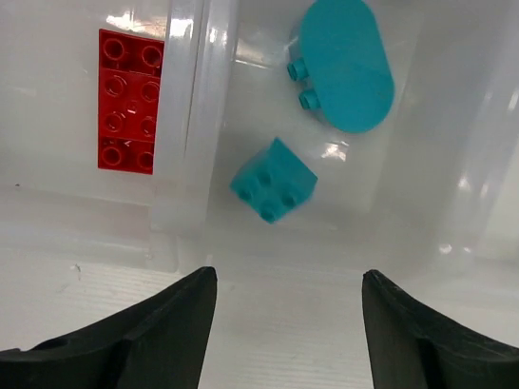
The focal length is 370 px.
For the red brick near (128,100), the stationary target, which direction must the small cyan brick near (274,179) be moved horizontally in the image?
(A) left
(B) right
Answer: (A)
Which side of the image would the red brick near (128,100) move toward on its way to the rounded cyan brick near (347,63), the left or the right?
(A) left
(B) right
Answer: (B)
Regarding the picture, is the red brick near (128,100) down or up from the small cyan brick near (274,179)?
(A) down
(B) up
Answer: (B)
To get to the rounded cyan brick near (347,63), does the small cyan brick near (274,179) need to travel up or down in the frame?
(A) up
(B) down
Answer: (A)
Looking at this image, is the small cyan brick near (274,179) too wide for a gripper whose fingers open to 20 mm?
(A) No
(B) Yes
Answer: (B)
